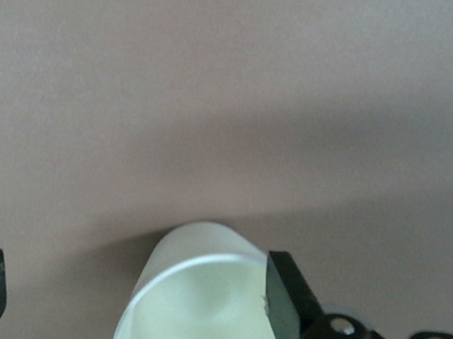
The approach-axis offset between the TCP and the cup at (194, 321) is 6 cm.
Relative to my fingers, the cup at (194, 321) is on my right.
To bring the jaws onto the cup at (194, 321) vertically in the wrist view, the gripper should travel 5 cm down.
